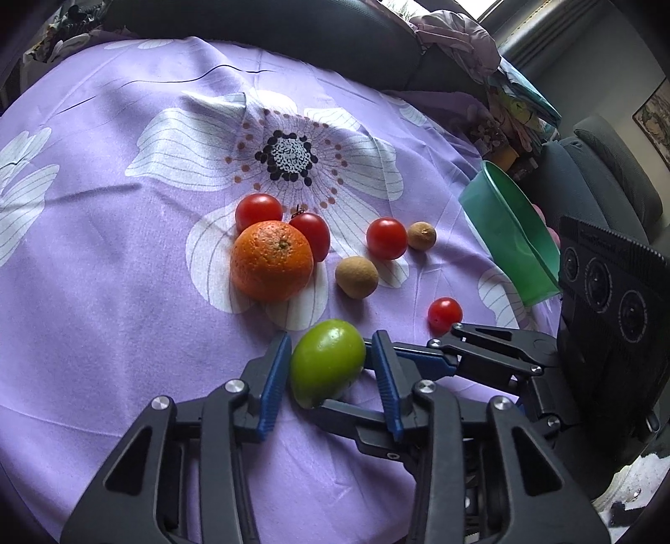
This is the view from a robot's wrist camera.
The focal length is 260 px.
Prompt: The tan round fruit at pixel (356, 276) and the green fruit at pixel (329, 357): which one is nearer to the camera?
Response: The green fruit.

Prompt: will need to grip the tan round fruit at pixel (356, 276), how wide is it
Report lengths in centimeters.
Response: 2.7 centimeters.

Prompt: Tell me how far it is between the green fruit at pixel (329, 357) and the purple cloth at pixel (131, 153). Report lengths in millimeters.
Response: 163 millimeters.

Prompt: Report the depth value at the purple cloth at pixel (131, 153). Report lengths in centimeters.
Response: 10.6 centimeters.

